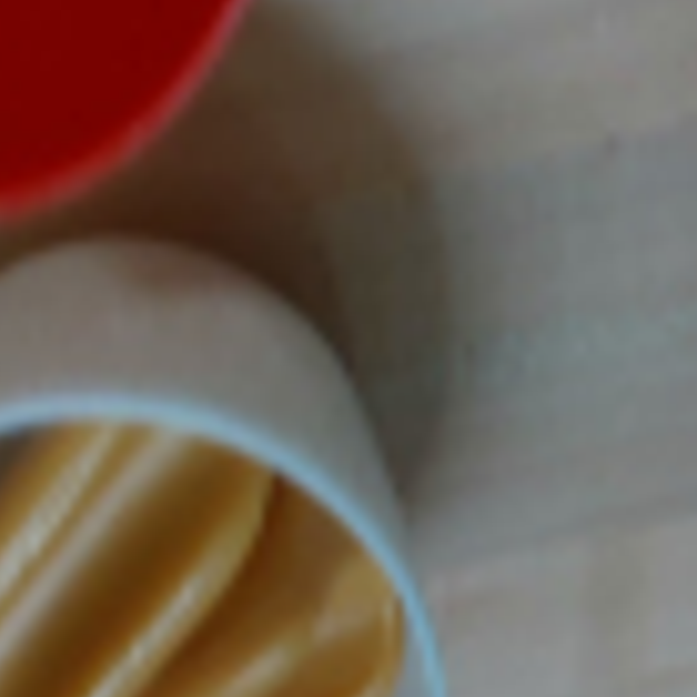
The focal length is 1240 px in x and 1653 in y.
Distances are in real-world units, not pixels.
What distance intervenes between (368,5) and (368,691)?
8.8cm

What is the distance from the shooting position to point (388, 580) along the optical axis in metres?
0.212

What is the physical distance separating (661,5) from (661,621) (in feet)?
0.380

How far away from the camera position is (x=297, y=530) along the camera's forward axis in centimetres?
21.2

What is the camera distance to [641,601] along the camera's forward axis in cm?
27.0

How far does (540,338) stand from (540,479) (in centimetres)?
2.9

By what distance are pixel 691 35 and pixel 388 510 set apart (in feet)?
0.248

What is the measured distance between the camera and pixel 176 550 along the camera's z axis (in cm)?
20.2

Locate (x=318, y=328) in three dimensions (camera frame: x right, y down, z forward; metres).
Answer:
(-0.006, -0.003, 0.232)

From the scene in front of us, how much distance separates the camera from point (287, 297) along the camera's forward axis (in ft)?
0.749

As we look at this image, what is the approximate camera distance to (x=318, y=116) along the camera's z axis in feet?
0.678

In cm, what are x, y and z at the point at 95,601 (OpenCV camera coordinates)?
(-4.2, 3.1, 20.8)

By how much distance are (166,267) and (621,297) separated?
83mm

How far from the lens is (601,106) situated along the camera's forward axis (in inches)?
8.15

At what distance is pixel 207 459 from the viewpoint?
0.202 m

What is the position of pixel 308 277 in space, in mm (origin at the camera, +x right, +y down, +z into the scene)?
(-7, -10, 225)

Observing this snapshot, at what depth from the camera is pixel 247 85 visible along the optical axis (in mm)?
206

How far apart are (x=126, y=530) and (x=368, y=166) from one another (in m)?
0.061
